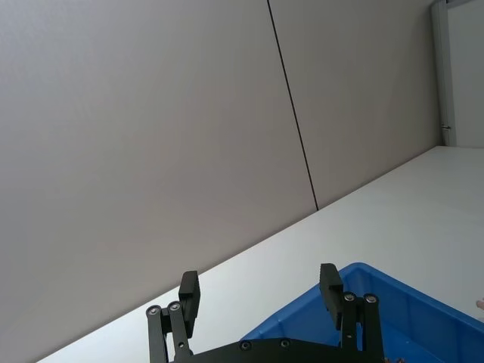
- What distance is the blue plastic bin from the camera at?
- 299 millimeters
